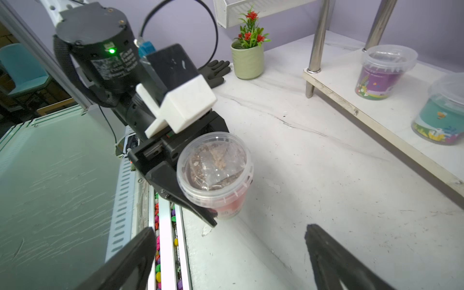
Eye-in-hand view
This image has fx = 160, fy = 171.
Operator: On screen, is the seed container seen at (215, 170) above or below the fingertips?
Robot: Above.
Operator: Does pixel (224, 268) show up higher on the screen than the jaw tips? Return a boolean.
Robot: False.
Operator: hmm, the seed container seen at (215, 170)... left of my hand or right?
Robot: Left.
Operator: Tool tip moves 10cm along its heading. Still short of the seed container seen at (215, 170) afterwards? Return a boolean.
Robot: False
